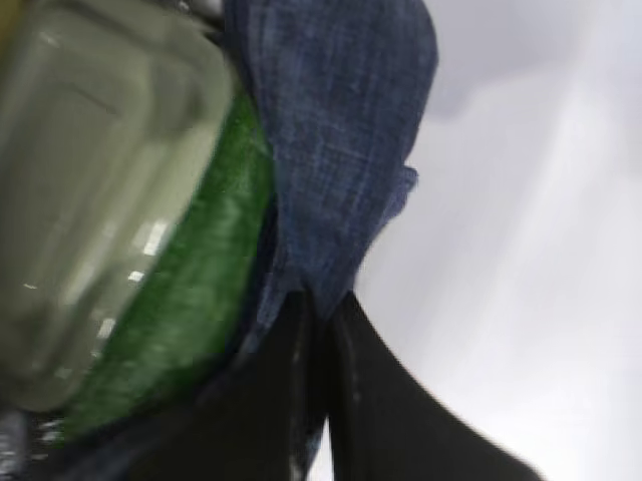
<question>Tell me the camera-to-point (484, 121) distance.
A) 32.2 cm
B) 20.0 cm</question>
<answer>B</answer>
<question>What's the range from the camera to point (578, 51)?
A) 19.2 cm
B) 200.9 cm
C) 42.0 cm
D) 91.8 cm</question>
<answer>A</answer>
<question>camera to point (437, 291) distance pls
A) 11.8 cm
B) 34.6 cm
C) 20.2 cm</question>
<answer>C</answer>
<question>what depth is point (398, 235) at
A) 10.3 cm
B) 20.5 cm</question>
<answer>B</answer>
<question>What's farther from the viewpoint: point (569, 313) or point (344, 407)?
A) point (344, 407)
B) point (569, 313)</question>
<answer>B</answer>
